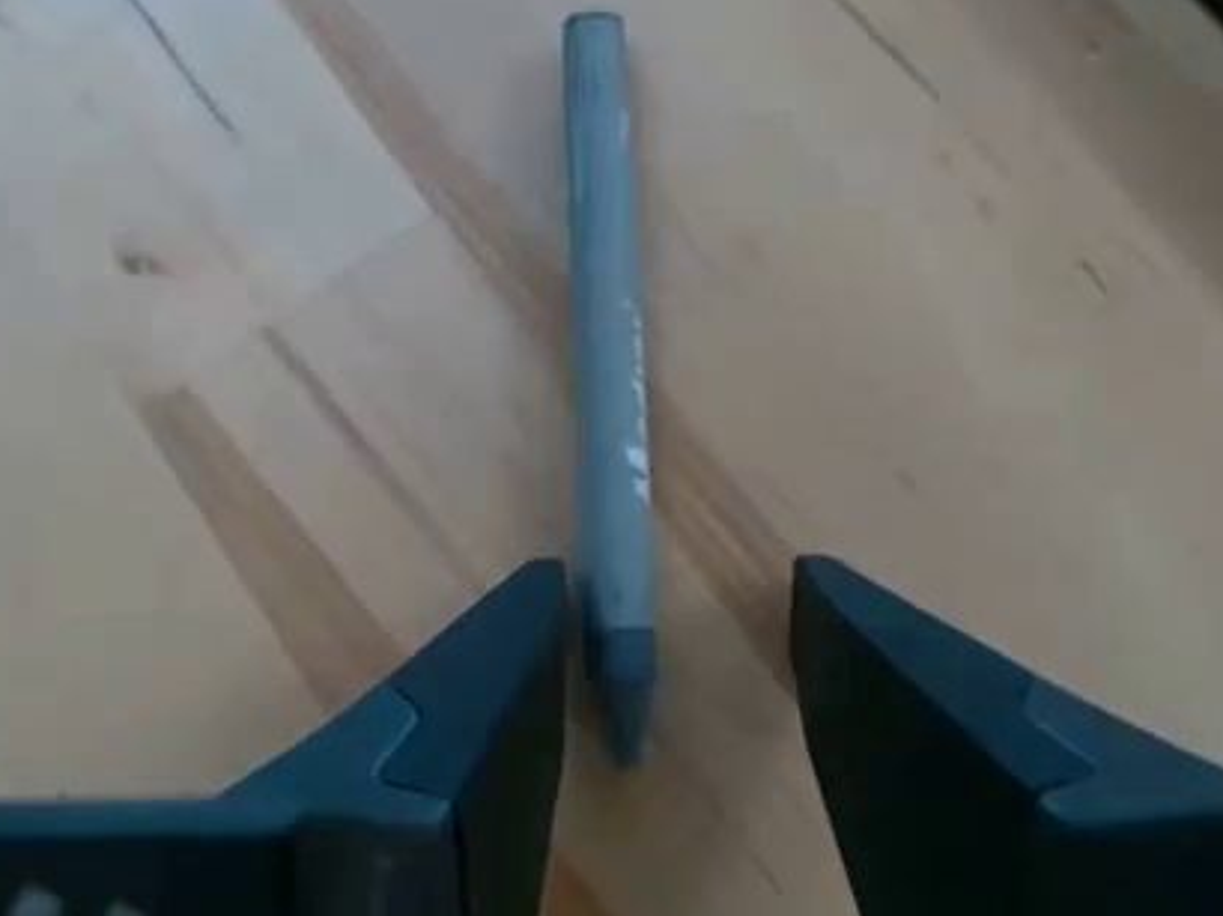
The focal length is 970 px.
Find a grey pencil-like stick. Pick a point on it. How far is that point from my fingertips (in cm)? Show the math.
Where the fingertips would meet: pixel (693, 596), depth ≈ 10.9 cm
Grey pencil-like stick: pixel (604, 234), depth ≈ 11.2 cm
Forward = object depth − fingertip depth = 11.2 − 10.9 = 0.3 cm
Right of the fingertips ≈ -1.0 cm
Down from the fingertips ≈ -4.1 cm
Total distance = √(forward² + right² + down²) = √(0.3² + (-1.0)² + (-4.1)²) = 4.2 cm
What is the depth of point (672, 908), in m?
0.105
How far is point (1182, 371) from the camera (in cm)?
11.5
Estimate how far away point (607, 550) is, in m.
0.106
